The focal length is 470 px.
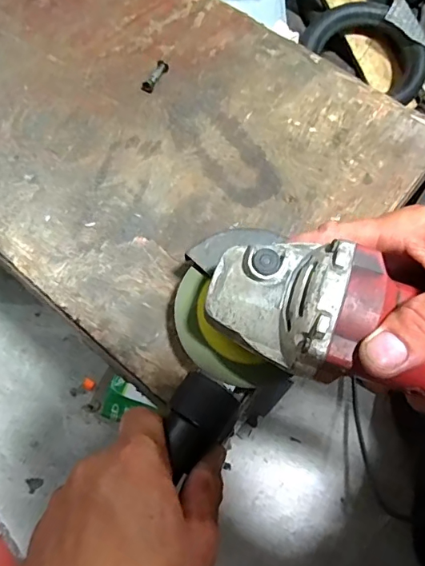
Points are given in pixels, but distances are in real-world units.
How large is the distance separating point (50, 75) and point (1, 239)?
175mm

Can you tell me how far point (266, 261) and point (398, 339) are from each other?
7.7cm

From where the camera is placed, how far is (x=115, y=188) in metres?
0.382

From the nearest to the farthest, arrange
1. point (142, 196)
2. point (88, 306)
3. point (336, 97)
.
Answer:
point (88, 306) < point (142, 196) < point (336, 97)

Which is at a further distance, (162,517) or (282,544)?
(282,544)

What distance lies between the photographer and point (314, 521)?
61.5 cm

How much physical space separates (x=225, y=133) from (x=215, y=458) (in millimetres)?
269

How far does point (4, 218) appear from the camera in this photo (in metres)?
0.367

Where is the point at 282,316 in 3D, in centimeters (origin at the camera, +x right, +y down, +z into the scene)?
(3.6, 1.7, 24.3)

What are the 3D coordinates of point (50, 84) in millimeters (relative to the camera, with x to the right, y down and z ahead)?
(-148, -183, 428)

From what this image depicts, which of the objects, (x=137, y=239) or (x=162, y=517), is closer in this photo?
(x=162, y=517)

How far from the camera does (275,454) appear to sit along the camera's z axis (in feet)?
2.128

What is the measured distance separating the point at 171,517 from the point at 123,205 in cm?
23.6

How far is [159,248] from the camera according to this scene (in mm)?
361

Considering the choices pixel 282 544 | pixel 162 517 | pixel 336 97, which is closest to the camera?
pixel 162 517

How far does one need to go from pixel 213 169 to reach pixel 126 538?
0.918 feet

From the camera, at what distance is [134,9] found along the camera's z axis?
1.574ft

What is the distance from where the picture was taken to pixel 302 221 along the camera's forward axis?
374 mm

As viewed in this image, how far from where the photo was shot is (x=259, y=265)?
9.88 inches

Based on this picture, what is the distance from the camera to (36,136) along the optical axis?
1.320 ft

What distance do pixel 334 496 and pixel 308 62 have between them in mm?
534

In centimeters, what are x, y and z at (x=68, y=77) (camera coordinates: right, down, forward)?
(-13.4, -19.1, 43.2)

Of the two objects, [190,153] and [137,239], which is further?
[190,153]
